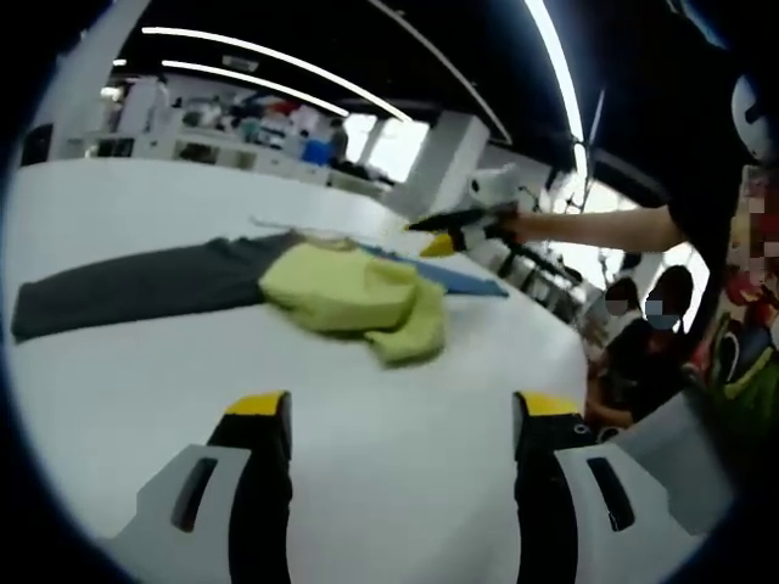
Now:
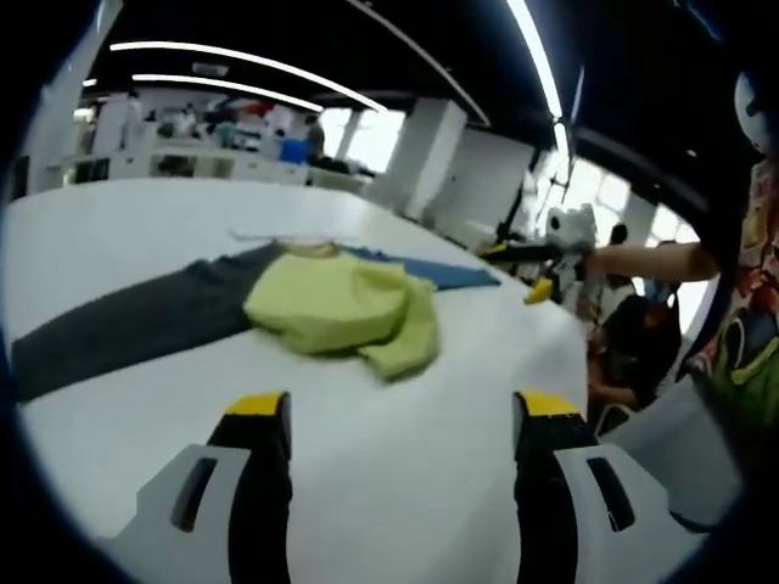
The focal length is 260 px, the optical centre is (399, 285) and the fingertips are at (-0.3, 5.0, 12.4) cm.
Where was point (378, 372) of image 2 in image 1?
[382, 356]
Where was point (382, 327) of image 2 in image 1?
[389, 317]
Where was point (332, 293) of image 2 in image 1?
[345, 282]
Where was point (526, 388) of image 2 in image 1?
[527, 389]
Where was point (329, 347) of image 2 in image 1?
[336, 327]
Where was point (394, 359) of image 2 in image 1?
[399, 345]
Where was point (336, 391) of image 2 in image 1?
[340, 368]
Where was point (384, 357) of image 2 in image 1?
[389, 342]
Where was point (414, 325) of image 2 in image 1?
[420, 318]
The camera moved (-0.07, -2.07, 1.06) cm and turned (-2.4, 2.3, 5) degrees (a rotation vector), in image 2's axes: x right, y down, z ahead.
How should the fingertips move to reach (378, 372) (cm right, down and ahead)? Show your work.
In image 1: (382, 356)
Lens distortion: small
Without the rotation = (382, 356) rotated by (2.4, -2.3, -5) degrees = (377, 346)
Parallax in y = 346 - 372 = -26 px
Pixels from centre = 346 - 285 = 61 px
Depth = (focal length * move down - pixels from centre * move ahead) / parallax = (260 * (-2.07) - 61 * 1.06) / (-26) = (-538.2 - 64.66) / (-26) = -602.86 / (-26) = 23.2 cm
Right of the camera ≈ -2.0 cm
Down from the camera ≈ 8.2 cm
Offset = (right, down, depth) - fingertips = (-2.0, 8.2, 23.2) - (-0.3, 5.0, 12.4) = (-1.7, 3.2, 10.8) cm
Between the fingers? no
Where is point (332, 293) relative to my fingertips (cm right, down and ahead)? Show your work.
In image 1: (345, 282)
Lens distortion: small
Without the rotation = (345, 282) rotated by (2.4, -2.3, -5) degrees = (333, 276)
Parallax in y = 276 - 293 = -17 px
Pixels from centre = 276 - 285 = -9 px
Depth = (focal length * move down - pixels from centre * move ahead) / parallax = (260 * (-2.07) - (-9) * 1.06) / (-17) = (-538.2 - (-9.54)) / (-17) = -528.66 / (-17) = 31.1 cm
Right of the camera ≈ -8.2 cm
Down from the camera ≈ 1.1 cm
Offset = (right, down, depth) - fingertips = (-8.2, 1.1, 31.1) - (-0.3, 5.0, 12.4) = (-7.9, -3.9, 18.7) cm
Between the fingers? no
